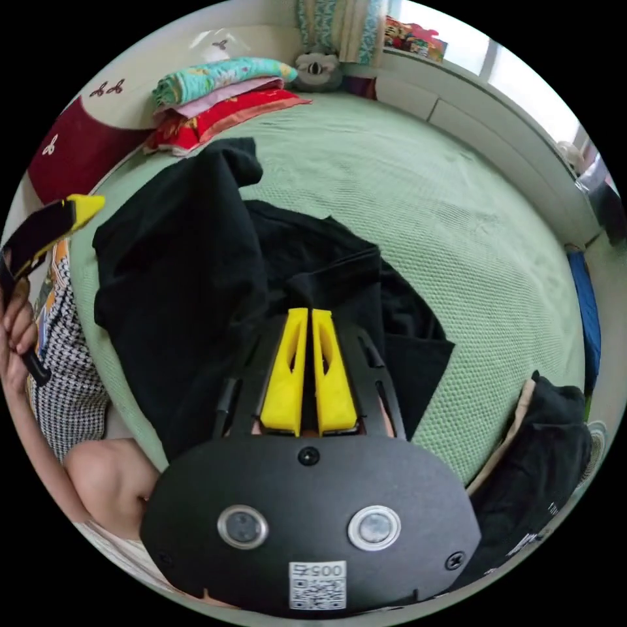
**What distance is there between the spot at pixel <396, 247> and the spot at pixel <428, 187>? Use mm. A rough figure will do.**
237 millimeters

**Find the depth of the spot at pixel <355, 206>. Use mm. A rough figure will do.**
256 millimeters

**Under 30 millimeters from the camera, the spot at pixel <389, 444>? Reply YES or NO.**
NO

